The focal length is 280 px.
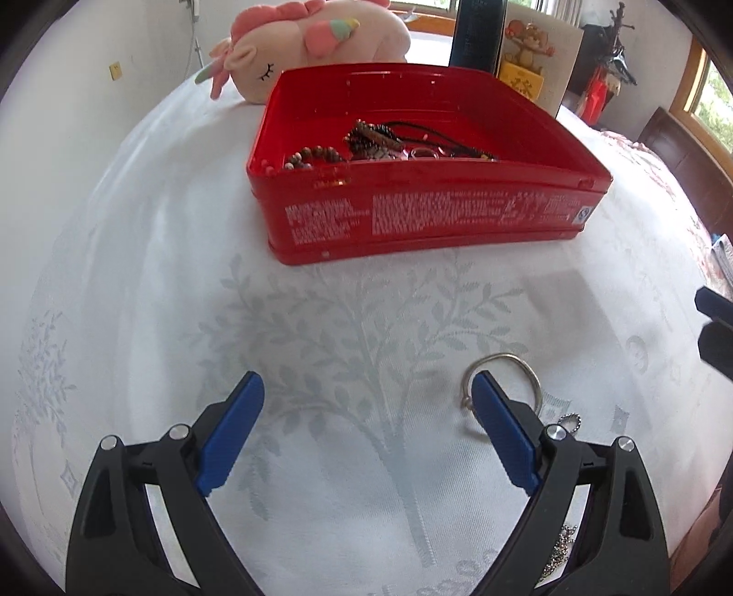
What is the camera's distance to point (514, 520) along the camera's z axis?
3.70 inches

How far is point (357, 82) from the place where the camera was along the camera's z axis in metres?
0.24

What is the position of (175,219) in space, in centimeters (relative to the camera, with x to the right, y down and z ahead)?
(-16.4, -7.0, 19.2)

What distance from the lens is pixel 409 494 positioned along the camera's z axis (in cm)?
10.6

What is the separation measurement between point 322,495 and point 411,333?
0.09 metres

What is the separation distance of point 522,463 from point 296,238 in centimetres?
14.4

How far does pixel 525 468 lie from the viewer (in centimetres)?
6.2

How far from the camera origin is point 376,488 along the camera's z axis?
0.352ft

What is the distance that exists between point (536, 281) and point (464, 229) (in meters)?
0.06

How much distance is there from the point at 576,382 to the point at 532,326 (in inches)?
1.84

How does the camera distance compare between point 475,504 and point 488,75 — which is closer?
point 475,504

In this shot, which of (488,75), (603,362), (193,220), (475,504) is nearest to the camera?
(475,504)

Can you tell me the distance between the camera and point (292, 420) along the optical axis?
123 millimetres

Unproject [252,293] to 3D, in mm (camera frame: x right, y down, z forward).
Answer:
(-68, -5, 157)

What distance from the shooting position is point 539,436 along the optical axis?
6.8 centimetres

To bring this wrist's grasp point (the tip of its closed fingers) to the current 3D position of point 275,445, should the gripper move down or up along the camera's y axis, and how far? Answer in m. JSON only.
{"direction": "down", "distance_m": 0.034}

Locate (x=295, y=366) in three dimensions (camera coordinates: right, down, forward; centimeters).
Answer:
(-3.7, 3.3, 13.6)

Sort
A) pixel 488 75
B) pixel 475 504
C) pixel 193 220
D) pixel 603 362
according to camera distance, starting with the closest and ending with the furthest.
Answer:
pixel 475 504 < pixel 603 362 < pixel 193 220 < pixel 488 75

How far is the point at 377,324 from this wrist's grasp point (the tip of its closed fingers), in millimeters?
29

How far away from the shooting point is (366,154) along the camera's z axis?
0.640ft

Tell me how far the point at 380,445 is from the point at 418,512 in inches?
1.52

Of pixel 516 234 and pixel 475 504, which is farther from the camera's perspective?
pixel 516 234

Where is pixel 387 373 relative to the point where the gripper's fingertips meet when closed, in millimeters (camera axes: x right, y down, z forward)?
(10, 1, 5)

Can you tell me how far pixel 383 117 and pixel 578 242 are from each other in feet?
0.80

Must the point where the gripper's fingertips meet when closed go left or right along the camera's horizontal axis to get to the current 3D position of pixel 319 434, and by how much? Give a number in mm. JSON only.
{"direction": "left", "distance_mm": 23}

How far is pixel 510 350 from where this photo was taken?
141 mm
